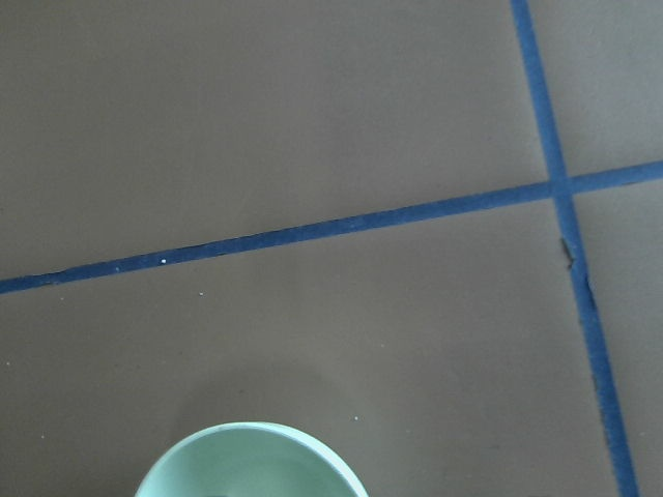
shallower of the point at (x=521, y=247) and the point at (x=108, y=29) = the point at (x=521, y=247)
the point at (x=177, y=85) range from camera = 33 cm
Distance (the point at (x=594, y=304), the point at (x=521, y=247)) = 5 cm
